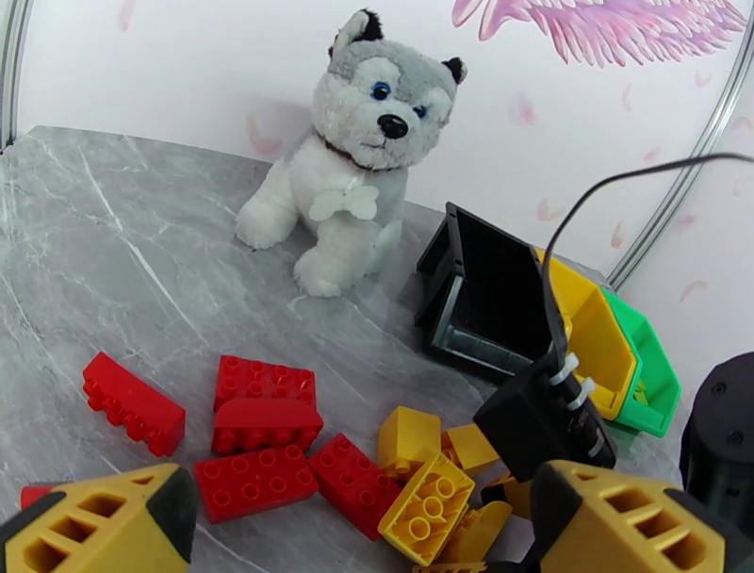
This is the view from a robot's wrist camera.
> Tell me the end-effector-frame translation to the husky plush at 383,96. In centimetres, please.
Using the gripper's own axes, the move from the fingertips to the husky plush at 383,96 is 1.1 cm right, 9.2 cm up and 23.3 cm forward.
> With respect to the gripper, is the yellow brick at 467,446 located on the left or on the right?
It's right for the yellow brick at 467,446.
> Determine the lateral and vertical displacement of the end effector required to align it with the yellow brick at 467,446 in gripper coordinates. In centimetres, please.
The gripper should go 6.6 cm right and 11.8 cm down.
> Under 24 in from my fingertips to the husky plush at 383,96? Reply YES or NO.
YES.
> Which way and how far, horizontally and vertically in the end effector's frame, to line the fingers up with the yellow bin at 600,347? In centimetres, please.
The alignment correction needed for the yellow bin at 600,347 in gripper coordinates is 27.6 cm right and 15.5 cm down.
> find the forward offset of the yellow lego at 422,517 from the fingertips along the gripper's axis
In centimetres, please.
5.1 cm along the approach axis.
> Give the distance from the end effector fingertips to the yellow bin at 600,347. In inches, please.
I estimate 16.3 in.
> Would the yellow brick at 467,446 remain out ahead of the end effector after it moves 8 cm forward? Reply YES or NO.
YES.
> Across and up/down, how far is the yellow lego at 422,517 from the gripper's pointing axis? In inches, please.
To line the gripper up with the yellow lego at 422,517 in its own frame, it should move 1.1 in right and 4.1 in down.
